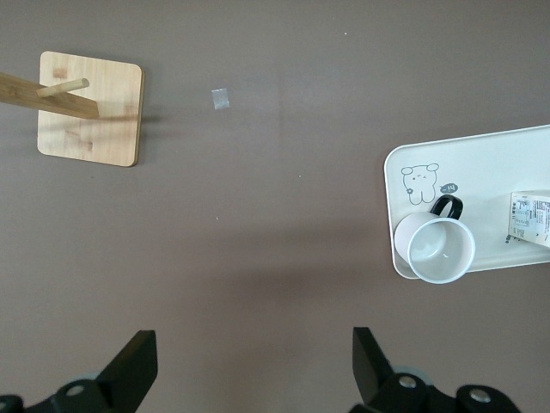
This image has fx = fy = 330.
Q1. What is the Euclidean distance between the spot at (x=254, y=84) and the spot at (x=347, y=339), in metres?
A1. Around 0.452 m.

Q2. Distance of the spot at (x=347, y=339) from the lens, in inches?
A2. Around 22.7 in.

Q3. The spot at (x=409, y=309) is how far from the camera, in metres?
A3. Around 0.565 m.

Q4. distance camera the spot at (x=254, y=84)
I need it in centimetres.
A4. Around 52.0 cm.

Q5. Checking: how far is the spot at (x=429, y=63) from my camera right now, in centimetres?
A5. Around 50.7 cm.

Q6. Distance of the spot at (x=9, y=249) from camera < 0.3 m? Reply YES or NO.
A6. NO.

